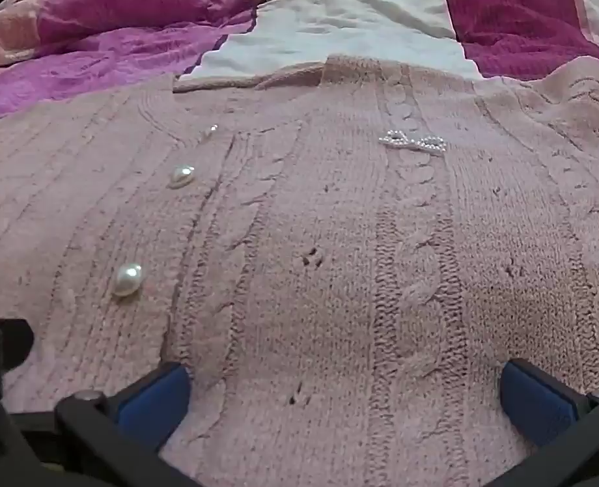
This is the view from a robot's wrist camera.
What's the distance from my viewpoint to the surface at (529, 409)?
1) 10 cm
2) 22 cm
1
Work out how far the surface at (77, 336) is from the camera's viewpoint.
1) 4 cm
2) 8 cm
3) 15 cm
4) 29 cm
3
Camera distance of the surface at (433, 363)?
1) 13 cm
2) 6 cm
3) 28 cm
1
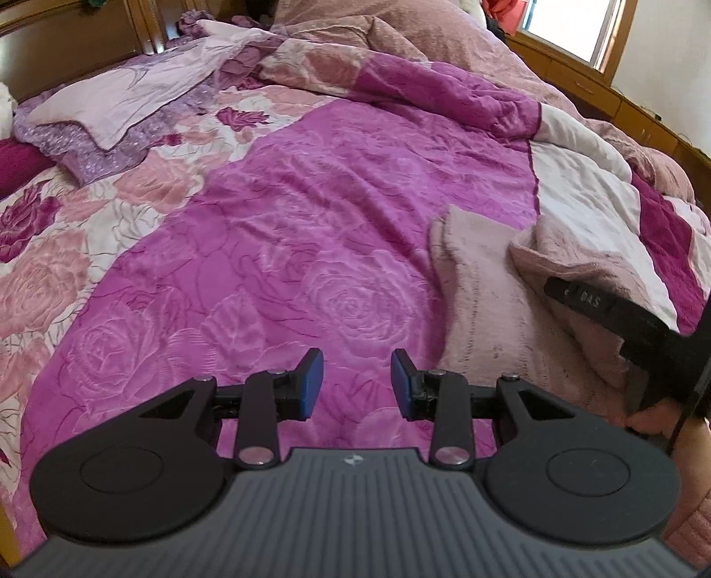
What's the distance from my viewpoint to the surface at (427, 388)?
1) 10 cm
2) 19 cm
1
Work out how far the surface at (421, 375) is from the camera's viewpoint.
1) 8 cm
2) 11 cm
2
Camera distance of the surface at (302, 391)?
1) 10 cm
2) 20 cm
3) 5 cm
1
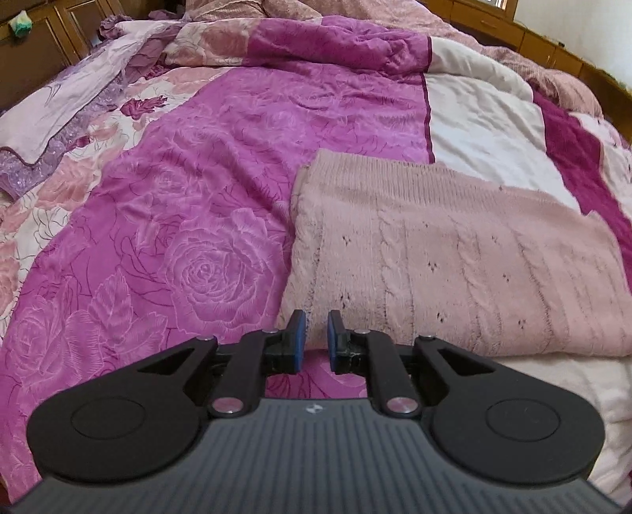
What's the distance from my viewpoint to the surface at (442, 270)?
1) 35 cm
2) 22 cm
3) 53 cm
2
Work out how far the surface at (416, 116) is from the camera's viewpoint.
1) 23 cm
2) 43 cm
2
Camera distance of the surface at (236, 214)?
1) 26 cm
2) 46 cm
1
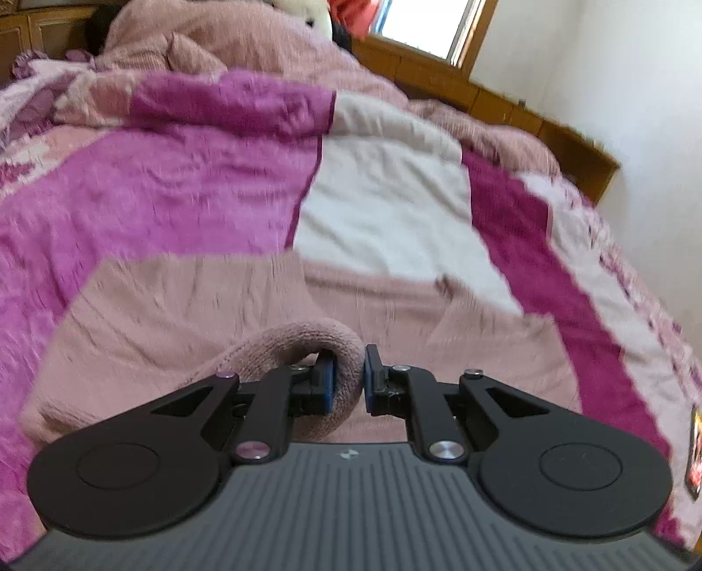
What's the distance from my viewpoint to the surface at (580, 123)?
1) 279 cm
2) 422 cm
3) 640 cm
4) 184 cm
4
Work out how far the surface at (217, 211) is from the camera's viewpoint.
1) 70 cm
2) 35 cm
2
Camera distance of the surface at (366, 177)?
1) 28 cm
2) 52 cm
2
